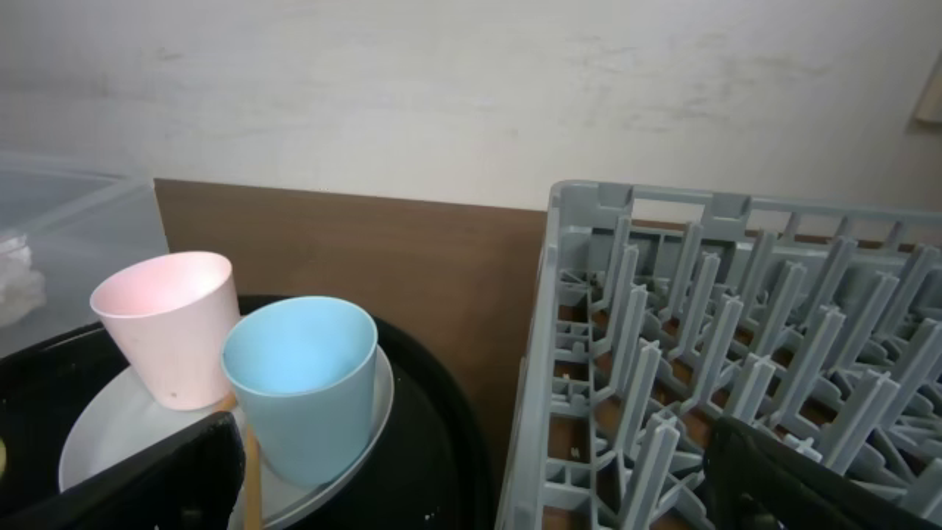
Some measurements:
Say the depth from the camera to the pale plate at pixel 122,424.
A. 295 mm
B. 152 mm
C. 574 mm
A.
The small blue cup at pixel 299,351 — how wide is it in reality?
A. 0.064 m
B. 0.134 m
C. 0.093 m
A.
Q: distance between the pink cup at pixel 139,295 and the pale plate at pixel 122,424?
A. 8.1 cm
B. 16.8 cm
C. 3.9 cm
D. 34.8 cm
A.
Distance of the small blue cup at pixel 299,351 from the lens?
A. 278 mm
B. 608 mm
A.
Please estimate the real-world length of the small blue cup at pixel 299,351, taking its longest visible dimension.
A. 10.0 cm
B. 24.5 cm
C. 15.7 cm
A.
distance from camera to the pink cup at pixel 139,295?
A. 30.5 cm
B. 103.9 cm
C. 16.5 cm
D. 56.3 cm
A.
